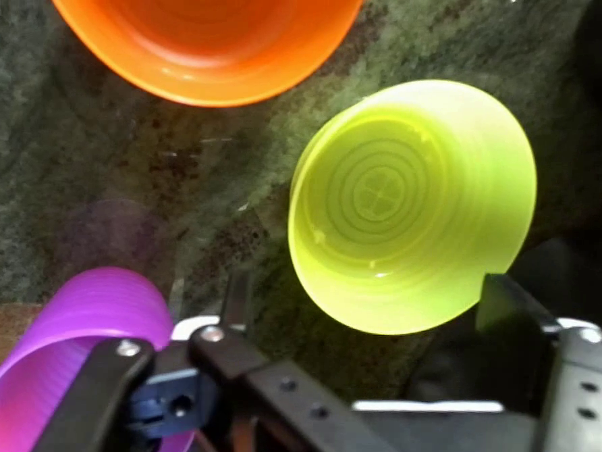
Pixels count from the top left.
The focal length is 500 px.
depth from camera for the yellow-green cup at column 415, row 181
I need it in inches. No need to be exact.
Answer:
about 11 in
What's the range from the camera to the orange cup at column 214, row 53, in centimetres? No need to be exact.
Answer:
about 22 cm
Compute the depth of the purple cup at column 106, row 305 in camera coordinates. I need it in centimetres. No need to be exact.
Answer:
about 19 cm
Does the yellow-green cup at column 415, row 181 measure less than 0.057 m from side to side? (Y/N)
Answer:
N
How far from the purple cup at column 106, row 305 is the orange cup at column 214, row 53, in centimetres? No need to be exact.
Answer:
about 12 cm
